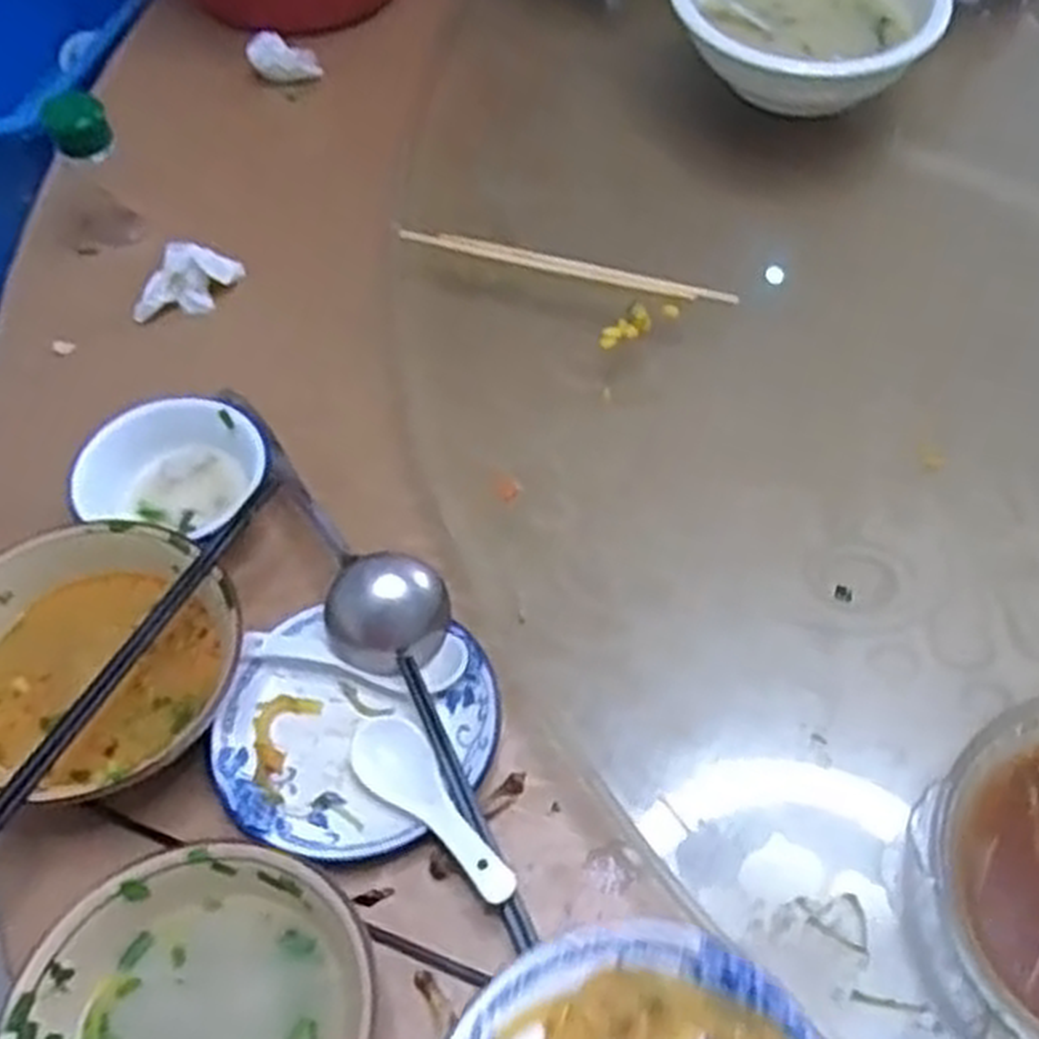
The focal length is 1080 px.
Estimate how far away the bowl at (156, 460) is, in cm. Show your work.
Edge pixels: (71, 469), (269, 469)
Physical size parallel to the image plane ≈ 12.6 cm
Size in pixels = 269 − 71 = 198 px
Depth = focal length × physical size / size in pixels = 1080 × 12.6 / 198 = 68.7 cm
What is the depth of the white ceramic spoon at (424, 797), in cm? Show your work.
Edge pixels: (357, 725), (517, 885)
Physical size parallel to the image plane ≈ 12.3 cm
Size in pixels = √((517 − 357)² + (885 − 725)²) = 226 px
Depth = focal length × physical size / size in pixels = 1080 × 12.3 / 226 = 58.8 cm
